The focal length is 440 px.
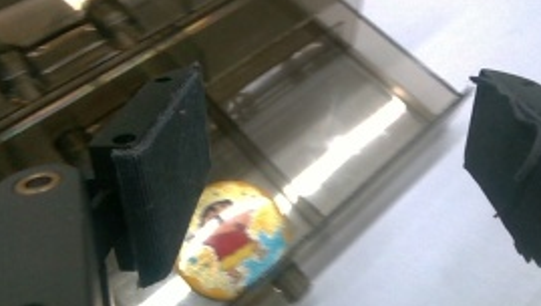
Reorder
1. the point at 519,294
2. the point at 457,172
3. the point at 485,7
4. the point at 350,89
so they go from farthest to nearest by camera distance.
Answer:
the point at 485,7 > the point at 350,89 > the point at 457,172 > the point at 519,294

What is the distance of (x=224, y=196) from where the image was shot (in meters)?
0.169

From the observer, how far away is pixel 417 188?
0.175 meters

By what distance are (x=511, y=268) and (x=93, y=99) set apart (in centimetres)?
15.7

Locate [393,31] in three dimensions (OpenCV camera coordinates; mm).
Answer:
(63, -63, 218)

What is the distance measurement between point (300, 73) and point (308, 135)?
34 millimetres

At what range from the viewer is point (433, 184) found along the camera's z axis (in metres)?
0.176

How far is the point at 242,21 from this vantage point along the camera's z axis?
15.4cm

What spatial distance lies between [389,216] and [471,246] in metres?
0.033

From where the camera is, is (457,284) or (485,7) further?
(485,7)

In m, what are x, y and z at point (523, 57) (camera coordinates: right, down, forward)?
(0.128, -0.048, 0.207)

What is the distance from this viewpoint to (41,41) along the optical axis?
108mm

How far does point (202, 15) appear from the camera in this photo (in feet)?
0.460

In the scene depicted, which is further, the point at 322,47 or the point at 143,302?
the point at 322,47

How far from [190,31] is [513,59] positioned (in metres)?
0.161

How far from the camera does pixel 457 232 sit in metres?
0.165

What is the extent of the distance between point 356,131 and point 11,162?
128 millimetres

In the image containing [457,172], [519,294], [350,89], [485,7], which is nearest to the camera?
[519,294]

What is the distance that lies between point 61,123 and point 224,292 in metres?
0.075

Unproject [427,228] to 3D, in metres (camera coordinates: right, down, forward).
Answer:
(0.062, 0.030, 0.167)

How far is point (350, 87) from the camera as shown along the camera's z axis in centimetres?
20.3

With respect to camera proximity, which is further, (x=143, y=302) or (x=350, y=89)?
(x=350, y=89)

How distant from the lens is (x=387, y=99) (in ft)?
0.653
